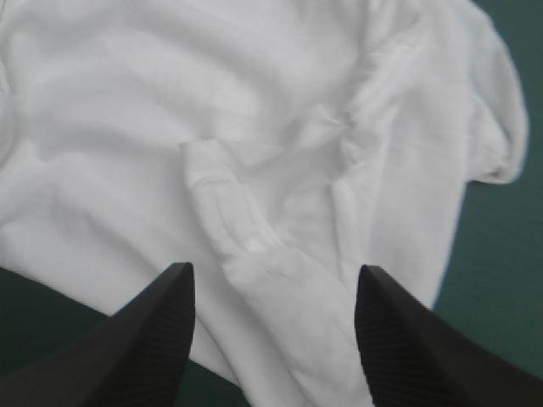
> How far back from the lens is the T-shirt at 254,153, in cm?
25.6 cm
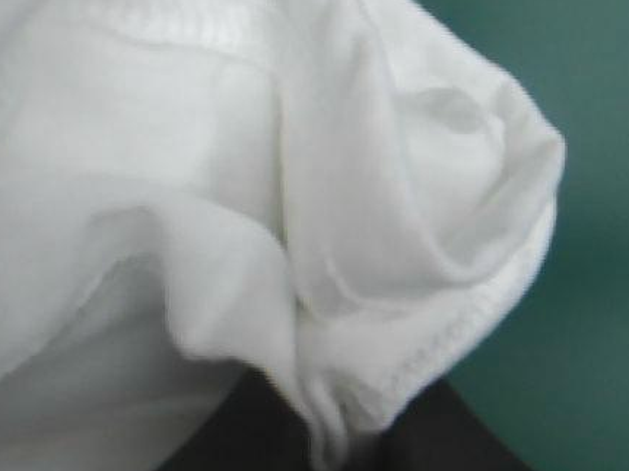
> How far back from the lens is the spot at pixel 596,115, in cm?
11.9 cm
